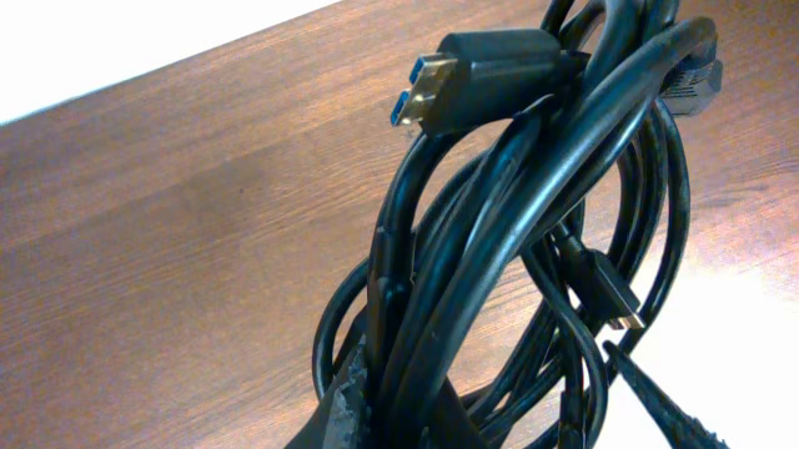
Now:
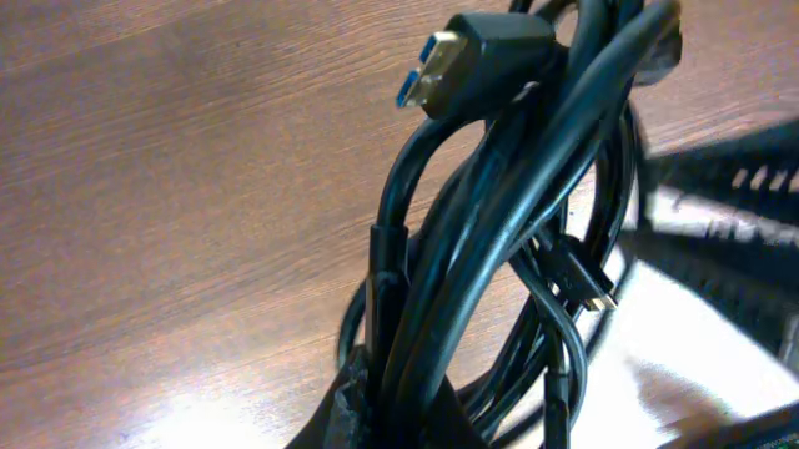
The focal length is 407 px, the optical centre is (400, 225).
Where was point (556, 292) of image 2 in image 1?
moved
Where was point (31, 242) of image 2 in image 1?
[57, 374]
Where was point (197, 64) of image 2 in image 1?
[209, 209]
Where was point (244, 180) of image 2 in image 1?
[246, 304]
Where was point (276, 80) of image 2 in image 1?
[274, 217]
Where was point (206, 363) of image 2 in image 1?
out of view
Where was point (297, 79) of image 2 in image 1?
[291, 214]
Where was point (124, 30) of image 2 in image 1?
[151, 187]
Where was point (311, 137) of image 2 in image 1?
[304, 263]
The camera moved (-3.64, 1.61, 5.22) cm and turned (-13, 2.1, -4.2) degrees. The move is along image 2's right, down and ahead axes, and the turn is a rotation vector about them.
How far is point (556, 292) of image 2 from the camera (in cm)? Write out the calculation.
In image 1: it moved, so can't triangulate
Estimated depth ≈ 12.9 cm
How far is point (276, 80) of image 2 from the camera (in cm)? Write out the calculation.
In image 1: (274, 217)
Lens distortion: small
Corrected for the turn = (274, 217) rotated by (13, -2.1, 4.2) degrees = (257, 112)
Disparity in y = 112 - 80 = 32 px
Pixels from centre = 112 - 225 = -113 px
Depth = (focal length · move down - pixels from centre · move ahead) / disparity = (407 · 1.61 - (-113) · 5.22) / 32 = (655.27 - (-589.86)) / 32 = 1245.13 / 32 = 38.9 cm
